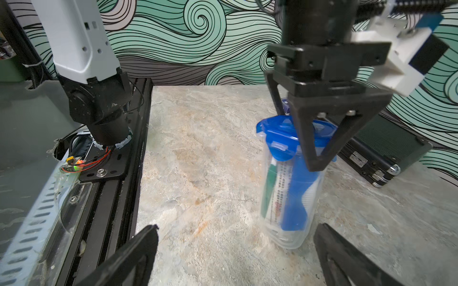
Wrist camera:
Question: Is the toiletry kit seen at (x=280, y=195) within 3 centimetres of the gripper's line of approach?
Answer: No

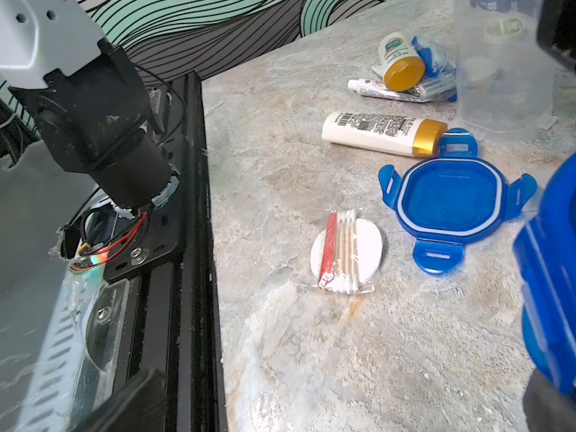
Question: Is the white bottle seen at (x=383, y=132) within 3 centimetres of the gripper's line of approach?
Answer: No

